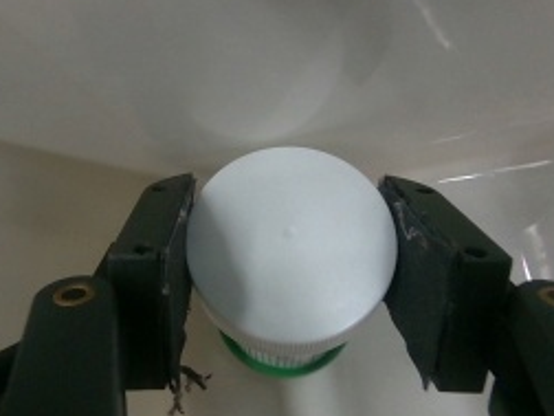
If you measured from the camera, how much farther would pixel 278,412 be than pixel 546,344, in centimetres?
9.3cm.
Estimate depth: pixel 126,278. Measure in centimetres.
6.8cm.
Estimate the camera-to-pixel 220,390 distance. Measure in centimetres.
15.4cm.
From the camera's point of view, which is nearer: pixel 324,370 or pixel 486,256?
Pixel 486,256.
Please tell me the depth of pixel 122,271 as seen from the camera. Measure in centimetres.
6.8cm.
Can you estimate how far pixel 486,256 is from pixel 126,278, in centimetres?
5.2cm.
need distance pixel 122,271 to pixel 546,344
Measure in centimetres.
5.6cm.
